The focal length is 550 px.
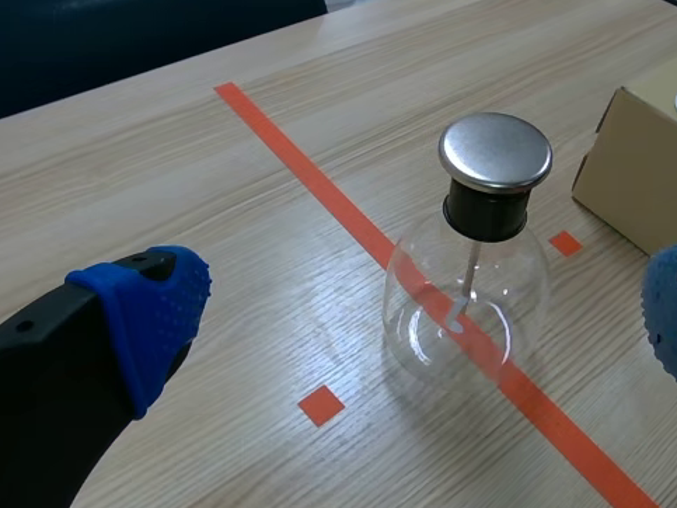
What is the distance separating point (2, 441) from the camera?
0.069 metres

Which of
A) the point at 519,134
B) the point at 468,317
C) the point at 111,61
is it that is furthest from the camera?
the point at 111,61

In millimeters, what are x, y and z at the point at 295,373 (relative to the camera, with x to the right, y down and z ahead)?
(-26, 73, 338)

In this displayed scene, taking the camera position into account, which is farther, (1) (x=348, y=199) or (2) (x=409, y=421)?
(1) (x=348, y=199)

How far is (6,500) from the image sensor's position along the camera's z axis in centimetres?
7.0

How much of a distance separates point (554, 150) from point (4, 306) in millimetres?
434

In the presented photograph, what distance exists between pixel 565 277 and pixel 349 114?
242mm

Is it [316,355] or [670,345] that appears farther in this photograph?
[316,355]

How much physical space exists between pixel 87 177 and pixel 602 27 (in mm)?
562

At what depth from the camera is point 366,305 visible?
1.208 feet

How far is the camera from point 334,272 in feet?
1.267

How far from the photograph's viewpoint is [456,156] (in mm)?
231

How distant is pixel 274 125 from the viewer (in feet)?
1.616

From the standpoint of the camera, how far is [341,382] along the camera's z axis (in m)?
0.334

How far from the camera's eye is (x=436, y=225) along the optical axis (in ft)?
0.933

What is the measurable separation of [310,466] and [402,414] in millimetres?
60

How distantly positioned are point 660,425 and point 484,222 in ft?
0.591

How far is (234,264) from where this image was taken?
1.289 feet

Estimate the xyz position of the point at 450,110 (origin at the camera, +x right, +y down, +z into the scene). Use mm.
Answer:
(104, -134, 504)

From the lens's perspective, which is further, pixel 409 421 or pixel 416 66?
pixel 416 66

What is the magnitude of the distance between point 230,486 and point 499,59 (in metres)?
0.477

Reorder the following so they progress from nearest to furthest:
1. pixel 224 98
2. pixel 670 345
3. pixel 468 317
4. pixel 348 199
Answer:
pixel 670 345 < pixel 468 317 < pixel 348 199 < pixel 224 98

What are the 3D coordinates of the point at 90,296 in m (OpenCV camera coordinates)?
(-0.036, 0.006, 0.082)
